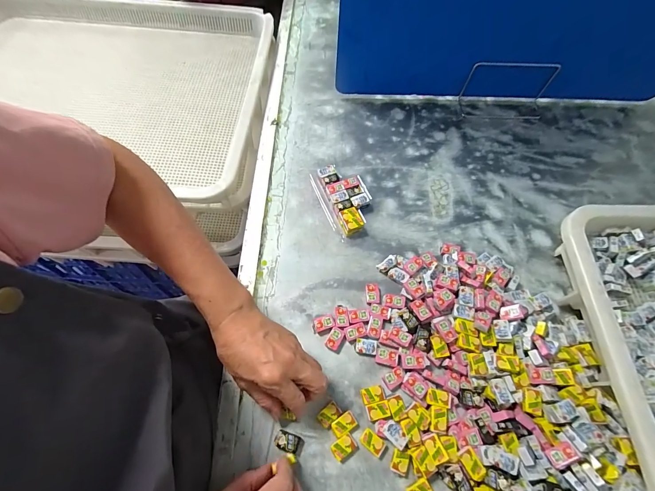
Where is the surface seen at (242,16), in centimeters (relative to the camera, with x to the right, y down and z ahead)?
(-18.5, -49.8, 69.4)

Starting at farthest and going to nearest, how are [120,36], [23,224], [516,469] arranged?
[120,36] > [516,469] > [23,224]

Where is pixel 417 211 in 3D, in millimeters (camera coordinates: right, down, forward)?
(139, -53, 496)

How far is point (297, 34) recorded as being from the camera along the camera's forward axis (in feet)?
2.30

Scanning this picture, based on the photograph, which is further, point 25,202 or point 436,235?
point 436,235

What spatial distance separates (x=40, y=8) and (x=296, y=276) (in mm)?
903

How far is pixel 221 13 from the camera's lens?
0.69 meters

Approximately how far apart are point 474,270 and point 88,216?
43.3 centimetres

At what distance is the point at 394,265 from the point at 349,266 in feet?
0.20

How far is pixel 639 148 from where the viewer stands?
1.844ft

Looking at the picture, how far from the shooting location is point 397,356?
0.39 meters

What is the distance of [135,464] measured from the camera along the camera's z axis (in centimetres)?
20.8

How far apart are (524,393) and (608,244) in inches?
9.36

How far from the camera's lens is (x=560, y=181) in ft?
1.73

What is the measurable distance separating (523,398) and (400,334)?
146mm

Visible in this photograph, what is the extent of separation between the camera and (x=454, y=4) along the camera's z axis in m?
0.54

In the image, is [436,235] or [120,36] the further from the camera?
[120,36]

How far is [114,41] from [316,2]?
18.28 inches

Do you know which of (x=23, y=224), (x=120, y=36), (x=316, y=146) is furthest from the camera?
(x=120, y=36)

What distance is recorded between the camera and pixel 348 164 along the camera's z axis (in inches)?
21.11

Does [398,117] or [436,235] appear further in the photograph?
[398,117]

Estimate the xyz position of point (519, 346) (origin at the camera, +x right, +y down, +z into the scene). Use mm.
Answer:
(229, 121, 382)

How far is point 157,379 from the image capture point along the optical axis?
0.805 feet
